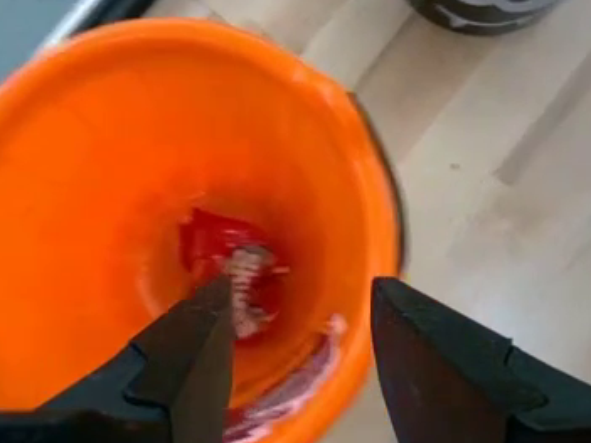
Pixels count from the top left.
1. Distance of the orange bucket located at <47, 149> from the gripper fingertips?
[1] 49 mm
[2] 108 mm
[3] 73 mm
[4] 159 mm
[4] 159 mm
